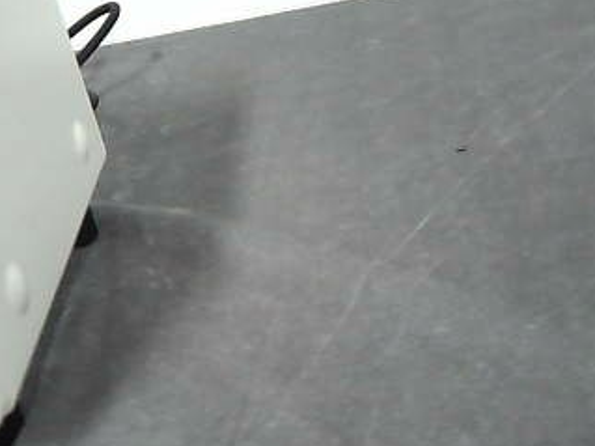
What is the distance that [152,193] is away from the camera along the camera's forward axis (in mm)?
466

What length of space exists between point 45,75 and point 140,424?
16.1cm

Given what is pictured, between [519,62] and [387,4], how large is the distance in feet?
0.565

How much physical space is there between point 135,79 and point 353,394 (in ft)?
1.292

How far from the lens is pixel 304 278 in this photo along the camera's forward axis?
369 millimetres

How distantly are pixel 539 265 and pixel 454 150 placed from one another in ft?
0.375

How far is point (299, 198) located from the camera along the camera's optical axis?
0.433 m

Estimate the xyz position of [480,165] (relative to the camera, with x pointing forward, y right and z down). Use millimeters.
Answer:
(431, 91, -28)

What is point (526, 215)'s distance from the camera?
0.385m

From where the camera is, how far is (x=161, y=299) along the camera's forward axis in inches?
14.71

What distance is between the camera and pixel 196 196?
0.453 metres

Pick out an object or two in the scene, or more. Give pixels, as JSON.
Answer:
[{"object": "black cable", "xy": [92, 28]}]

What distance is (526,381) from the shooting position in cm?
29.5

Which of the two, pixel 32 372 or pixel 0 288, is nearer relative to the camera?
pixel 0 288

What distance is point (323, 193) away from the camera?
43.5cm

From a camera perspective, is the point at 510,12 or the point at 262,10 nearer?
the point at 510,12

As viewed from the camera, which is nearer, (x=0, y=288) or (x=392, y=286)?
(x=0, y=288)

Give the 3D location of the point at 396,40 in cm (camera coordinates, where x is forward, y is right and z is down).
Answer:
(60.4, 6.8, -12.7)
